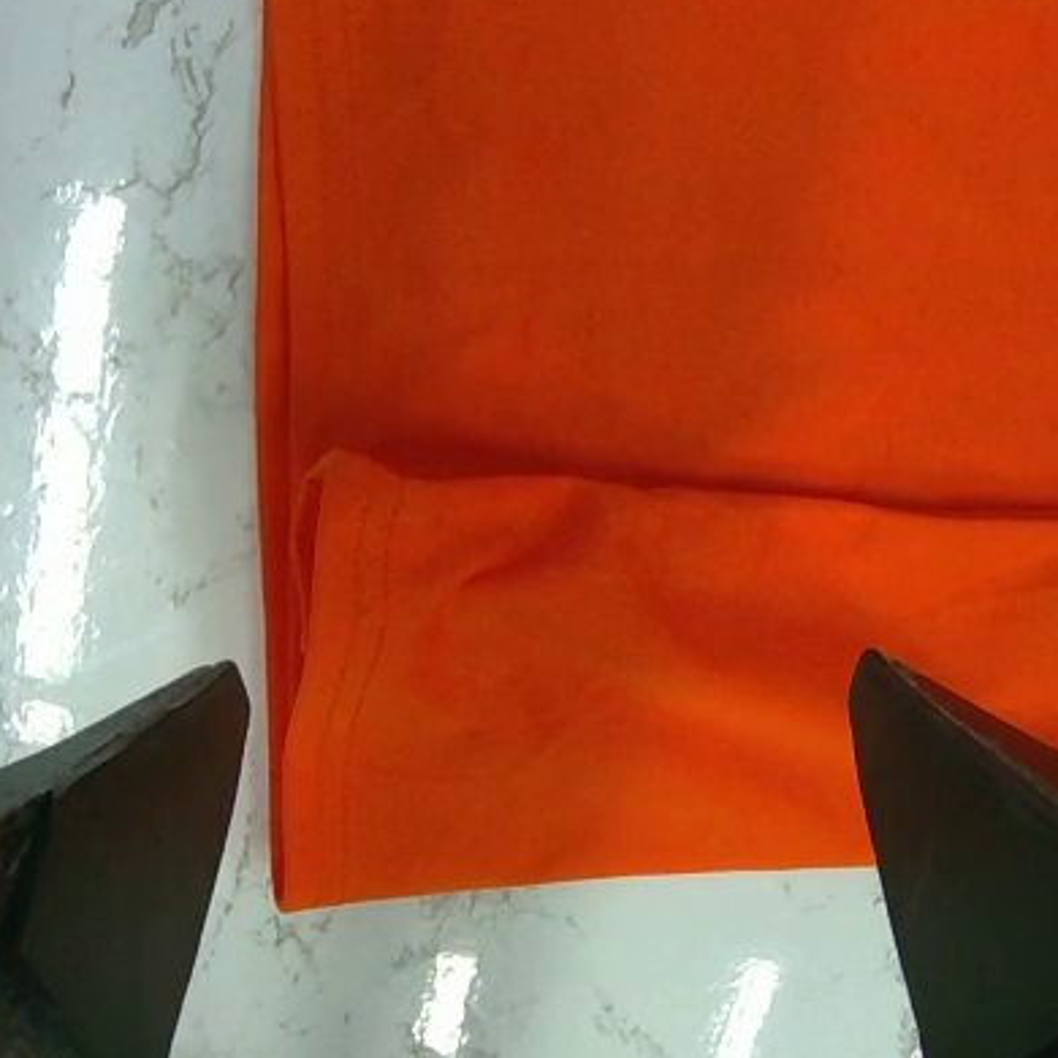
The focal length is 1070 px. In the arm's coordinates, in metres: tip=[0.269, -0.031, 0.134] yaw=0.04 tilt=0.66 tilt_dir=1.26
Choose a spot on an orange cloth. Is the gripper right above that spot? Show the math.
Orange cloth: at (777, 221)
Going straight down, the gripper lands at: (442, 529)
Offset right in the picture: about 0.091 m
Offset up in the picture: about 0.066 m
Picture right, in the arm's axes = (cos(yaw), sin(yaw)) = (cos(0.04), sin(0.04)) = (0.999, 0.040)
Picture up, in the arm's axes = (-sin(yaw), cos(yaw)) = (-0.040, 0.999)
Move = offset right * picture right + offset up * picture up = 0.091 * (0.999, 0.040) + 0.066 * (-0.040, 0.999) = (0.088, 0.070) m
New position = tip + move = (0.269, -0.031) + (0.088, 0.070) = (0.357, 0.039) m
Length of the move = sqrt(0.088^2 + 0.070^2) = 0.112 m
Lined up (within 0.02 m)? 0.112 >= 0.02, so no
